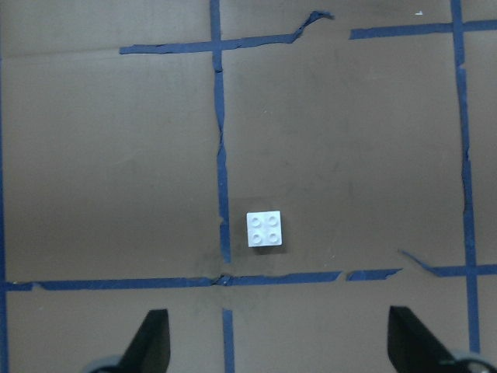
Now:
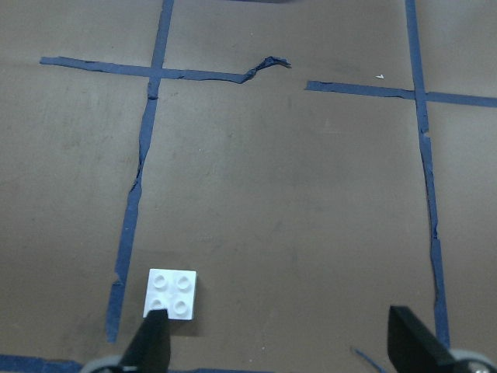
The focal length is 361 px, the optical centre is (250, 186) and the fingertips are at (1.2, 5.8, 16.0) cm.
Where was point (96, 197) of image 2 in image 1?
[193, 163]
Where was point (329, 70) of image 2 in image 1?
[370, 15]
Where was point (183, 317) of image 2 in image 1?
[276, 243]
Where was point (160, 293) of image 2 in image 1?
[257, 229]
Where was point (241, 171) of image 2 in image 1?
[301, 125]
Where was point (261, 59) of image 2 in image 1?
[306, 15]
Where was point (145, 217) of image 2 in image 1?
[233, 174]
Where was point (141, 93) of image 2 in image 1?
[208, 68]
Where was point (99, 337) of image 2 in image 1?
[219, 260]
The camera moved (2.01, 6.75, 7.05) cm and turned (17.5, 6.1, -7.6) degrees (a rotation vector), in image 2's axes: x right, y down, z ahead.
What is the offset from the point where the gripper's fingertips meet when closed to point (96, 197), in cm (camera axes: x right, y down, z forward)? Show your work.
In image 1: (193, 163)
Lens distortion: small
Without the rotation = (193, 163) rotated by (-17.5, -6.1, 7.6) degrees = (147, 265)
Shift in y = 265 - 197 = 68 px
Pixels from centre = 265 - 186 = 79 px
Depth = (focal length * move down - pixels from centre * move ahead) / shift = (361 * 6.75 - 79 * 7.05) / 68 = (2436.75 - 556.95) / 68 = 1879.8 / 68 = 27.6 cm
Right of the camera = (x - centre x) * depth / focal length = (96 - 250) * 27.6 / 361 = -11.8 cm
Down from the camera = (y - centre y) * depth / focal length = (197 - 186) * 27.6 / 361 = 0.8 cm
Offset = (right, down, depth) - fingertips = (-11.8, 0.8, 27.6) - (1.2, 5.8, 16.0) = (-13.0, -5.0, 11.6) cm
Between the fingers? no
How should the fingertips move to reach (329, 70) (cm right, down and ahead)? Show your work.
In image 1: (370, 15)
Lens distortion: small
Without the rotation = (370, 15) rotated by (-17.5, -6.1, 7.6) degrees = (333, 152)
Shift in y = 152 - 70 = 82 px
Pixels from centre = 152 - 186 = -34 px
Depth = (focal length * move down - pixels from centre * move ahead) / shift = (361 * 6.75 - (-34) * 7.05) / 82 = (2436.75 - (-239.7)) / 82 = 2676.45 / 82 = 32.6 cm
Right of the camera = (x - centre x) * depth / focal length = (329 - 250) * 32.6 / 361 = 7.1 cm
Down from the camera = (y - centre y) * depth / focal length = (70 - 186) * 32.6 / 361 = -10.5 cm
Offset = (right, down, depth) - fingertips = (7.1, -10.5, 32.6) - (1.2, 5.8, 16.0) = (5.9, -16.3, 16.6) cm
Between the fingers? no
